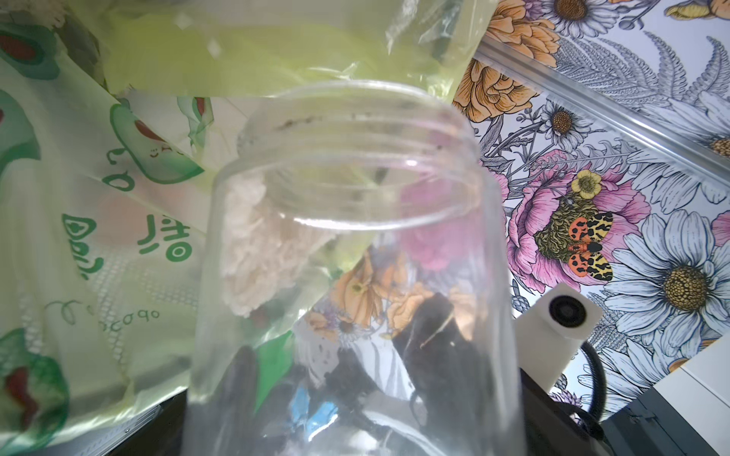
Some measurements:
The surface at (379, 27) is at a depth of 15 cm.
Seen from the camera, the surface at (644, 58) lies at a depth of 43 cm.
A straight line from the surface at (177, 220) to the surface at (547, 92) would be 81 cm long.
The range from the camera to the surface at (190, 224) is 15 cm.
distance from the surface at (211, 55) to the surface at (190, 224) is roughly 10 cm
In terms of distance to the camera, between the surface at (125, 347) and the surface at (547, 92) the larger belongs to the surface at (547, 92).
